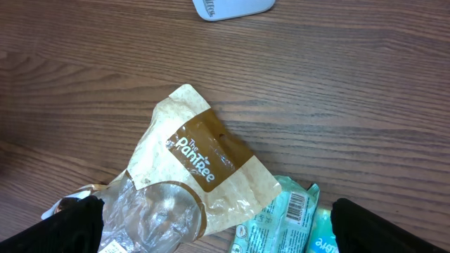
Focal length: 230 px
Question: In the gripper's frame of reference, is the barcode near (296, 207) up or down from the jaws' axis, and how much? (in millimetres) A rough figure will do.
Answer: Down: 92 mm

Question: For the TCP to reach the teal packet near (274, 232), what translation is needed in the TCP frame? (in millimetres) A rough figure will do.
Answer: Right: 50 mm, down: 115 mm and forward: 86 mm

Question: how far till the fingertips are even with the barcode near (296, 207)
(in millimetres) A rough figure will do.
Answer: 96 mm

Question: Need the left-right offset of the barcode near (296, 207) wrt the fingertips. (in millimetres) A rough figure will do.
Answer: Right: 70 mm

